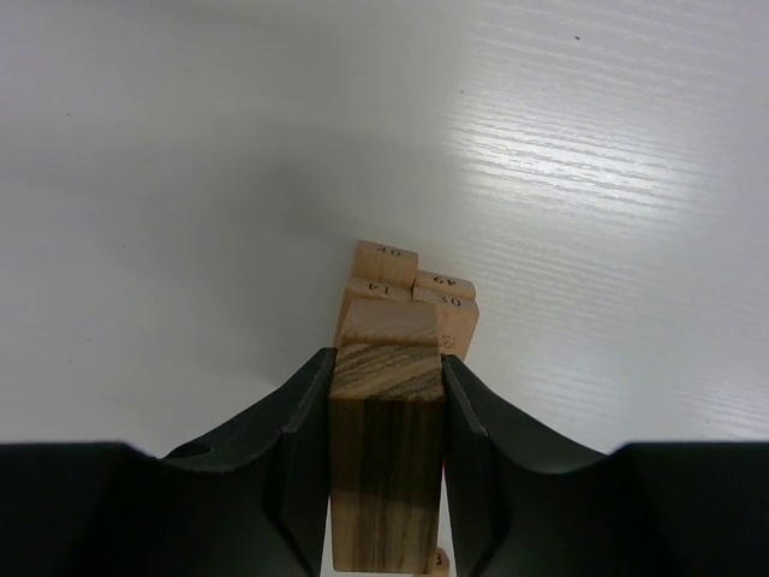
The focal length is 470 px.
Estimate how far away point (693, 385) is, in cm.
20.6
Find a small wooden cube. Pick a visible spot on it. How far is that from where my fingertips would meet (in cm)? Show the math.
Where the fingertips would meet: pixel (384, 363), depth ≈ 14.9 cm
Small wooden cube: pixel (380, 263), depth ≈ 18.0 cm
Forward = object depth − fingertip depth = 18.0 − 14.9 = 3.1 cm
Right of the fingertips ≈ -0.2 cm
Down from the fingertips ≈ -3.3 cm
Distance = √(forward² + right² + down²) = √(3.1² + (-0.2)² + (-3.3)²) = 4.5 cm
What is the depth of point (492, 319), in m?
0.200
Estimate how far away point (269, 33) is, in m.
0.165
